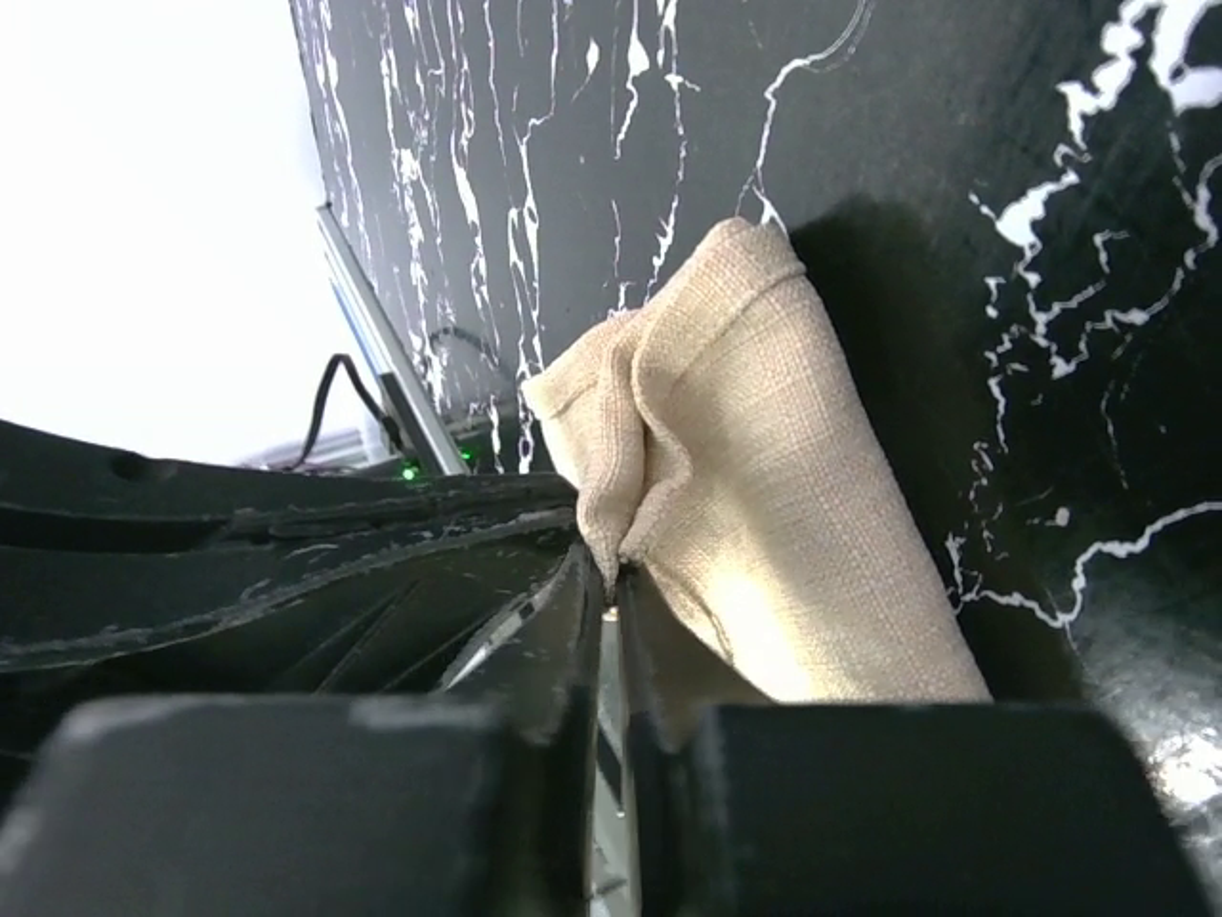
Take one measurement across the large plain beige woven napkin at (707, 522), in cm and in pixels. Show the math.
Real size ≈ 5.3 cm
Opposite edges: (599, 569), (879, 449)
Apparent size = √((879 − 599)² + (569 − 449)²) = 305 px
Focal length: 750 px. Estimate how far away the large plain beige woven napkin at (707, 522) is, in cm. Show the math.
Depth = focal length × real size / apparent size = 750 × 5.3 / 305 = 13.0 cm
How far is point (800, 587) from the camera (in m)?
0.132
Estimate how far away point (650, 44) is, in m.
0.154
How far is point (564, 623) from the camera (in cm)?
10.2
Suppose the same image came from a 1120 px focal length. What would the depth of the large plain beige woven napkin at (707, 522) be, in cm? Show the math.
Depth = focal length × real size / apparent size = 1120 × 5.3 / 305 = 19.5 cm
